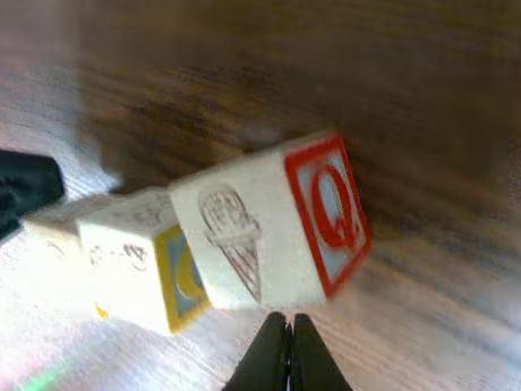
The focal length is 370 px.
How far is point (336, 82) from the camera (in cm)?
8.6
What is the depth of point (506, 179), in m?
0.075
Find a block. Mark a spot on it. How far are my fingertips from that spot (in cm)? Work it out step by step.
Where the fingertips would meet: pixel (285, 331), depth ≈ 9.5 cm
Block: pixel (271, 214), depth ≈ 7.0 cm
Forward = object depth - fingertip depth = 7.0 - 9.5 = -2.5 cm
Right of the fingertips ≈ -0.3 cm
Down from the fingertips ≈ -3.1 cm
Straight-line distance = √(forward² + right² + down²) = √((-2.5)² + (-0.3)² + (-3.1)²) = 4.0 cm
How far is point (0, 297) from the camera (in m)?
0.224
